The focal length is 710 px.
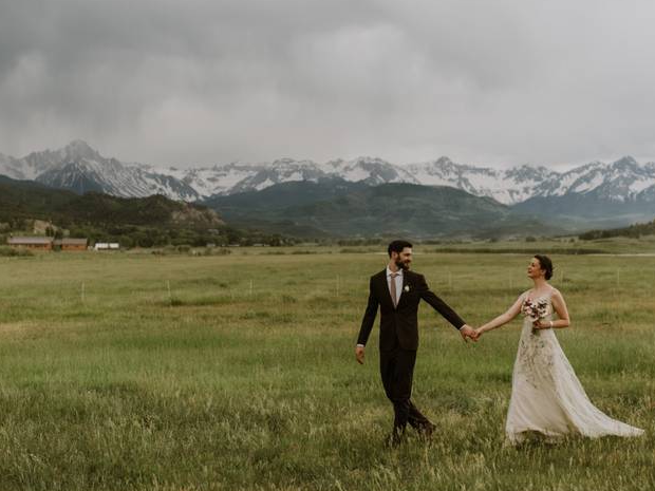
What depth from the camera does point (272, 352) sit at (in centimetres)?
2259

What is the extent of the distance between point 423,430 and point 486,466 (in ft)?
6.69

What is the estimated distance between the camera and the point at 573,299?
46.2 m

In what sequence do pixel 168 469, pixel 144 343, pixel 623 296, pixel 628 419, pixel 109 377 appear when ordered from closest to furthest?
pixel 168 469 < pixel 628 419 < pixel 109 377 < pixel 144 343 < pixel 623 296

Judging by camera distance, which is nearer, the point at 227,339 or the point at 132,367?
the point at 132,367

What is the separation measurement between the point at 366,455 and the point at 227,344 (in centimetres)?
1609

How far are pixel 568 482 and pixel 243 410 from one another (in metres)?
6.74

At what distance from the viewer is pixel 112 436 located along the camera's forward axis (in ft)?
36.0

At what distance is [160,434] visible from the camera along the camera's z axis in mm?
11154

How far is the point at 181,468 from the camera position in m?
9.41

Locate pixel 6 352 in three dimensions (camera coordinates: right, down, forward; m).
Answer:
(-10.93, 3.63, 24.70)

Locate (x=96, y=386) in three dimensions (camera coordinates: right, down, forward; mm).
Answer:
(-5251, 3218, 16460)

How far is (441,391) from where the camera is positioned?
1535 cm

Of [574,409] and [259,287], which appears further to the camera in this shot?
[259,287]

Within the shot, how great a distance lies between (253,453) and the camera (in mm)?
10066

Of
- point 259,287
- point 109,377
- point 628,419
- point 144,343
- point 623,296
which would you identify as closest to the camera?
point 628,419

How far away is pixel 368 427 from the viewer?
38.1 ft

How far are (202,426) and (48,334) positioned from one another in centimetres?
2100

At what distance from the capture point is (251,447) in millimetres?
10341

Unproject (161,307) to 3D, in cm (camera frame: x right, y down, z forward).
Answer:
(-1009, 377, 4355)

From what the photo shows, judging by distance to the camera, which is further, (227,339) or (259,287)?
(259,287)

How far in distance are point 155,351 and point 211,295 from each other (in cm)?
2587

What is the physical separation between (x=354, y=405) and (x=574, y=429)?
465cm
